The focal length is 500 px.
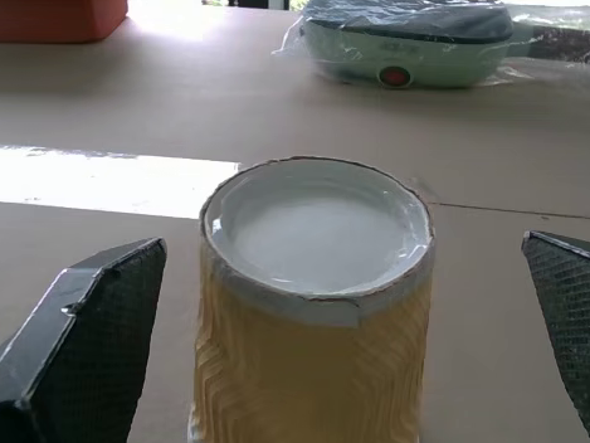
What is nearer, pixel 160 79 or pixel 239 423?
pixel 239 423

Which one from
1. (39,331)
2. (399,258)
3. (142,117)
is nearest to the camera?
(39,331)

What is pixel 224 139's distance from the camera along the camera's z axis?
31.6 centimetres

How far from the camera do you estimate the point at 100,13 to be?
1.415ft

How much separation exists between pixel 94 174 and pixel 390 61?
227 mm

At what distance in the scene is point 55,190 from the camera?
0.266m

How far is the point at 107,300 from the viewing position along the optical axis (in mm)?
74

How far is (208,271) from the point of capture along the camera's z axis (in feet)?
0.344

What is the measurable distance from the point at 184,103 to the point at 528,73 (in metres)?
0.272

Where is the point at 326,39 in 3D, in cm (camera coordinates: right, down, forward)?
(2.4, -13.9, 37.1)

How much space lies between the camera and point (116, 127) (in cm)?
32.3

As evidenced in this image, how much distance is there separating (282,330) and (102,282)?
3.5 cm

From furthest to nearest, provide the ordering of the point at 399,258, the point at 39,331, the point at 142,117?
the point at 142,117 > the point at 399,258 > the point at 39,331

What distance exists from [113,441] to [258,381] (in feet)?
0.114

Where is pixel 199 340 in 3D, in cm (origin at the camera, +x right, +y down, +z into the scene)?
(-2.3, 2.8, 12.0)

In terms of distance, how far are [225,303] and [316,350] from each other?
0.020 metres

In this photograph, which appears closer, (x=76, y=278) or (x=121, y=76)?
(x=76, y=278)

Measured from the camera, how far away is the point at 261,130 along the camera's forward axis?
0.328 metres

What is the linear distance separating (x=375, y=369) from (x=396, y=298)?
16 mm

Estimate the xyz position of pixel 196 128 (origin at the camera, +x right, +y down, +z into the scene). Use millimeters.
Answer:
(-65, -61, 326)

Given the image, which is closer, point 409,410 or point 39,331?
point 39,331

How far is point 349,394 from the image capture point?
10.1 centimetres

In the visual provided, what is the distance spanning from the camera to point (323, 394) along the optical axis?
0.329 feet
